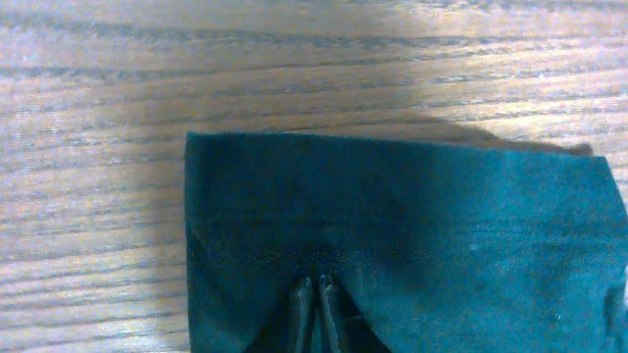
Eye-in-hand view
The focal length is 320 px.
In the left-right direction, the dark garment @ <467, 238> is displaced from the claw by 0.048 metres to the right.
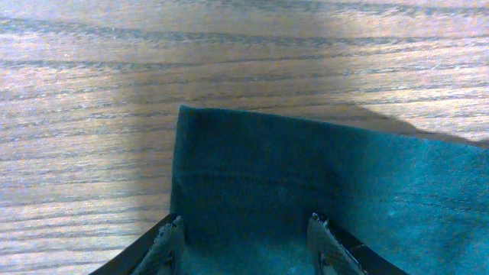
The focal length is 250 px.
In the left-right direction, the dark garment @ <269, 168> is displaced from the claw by 0.010 metres to the right.
